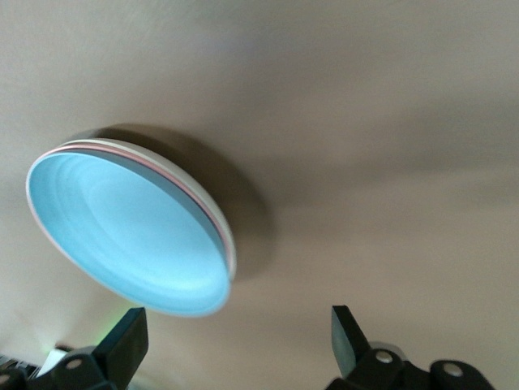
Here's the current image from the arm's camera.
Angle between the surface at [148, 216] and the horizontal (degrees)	3 degrees
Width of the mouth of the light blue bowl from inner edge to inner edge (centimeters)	19.4 centimeters
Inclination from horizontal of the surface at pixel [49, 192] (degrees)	50 degrees
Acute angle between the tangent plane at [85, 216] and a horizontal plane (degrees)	33 degrees
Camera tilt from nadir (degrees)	42 degrees
